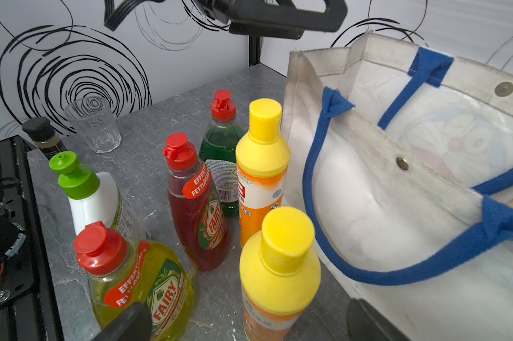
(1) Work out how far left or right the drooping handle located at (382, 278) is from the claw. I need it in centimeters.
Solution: right 12.9
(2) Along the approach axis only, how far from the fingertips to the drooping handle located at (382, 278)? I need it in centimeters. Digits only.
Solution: 9.5
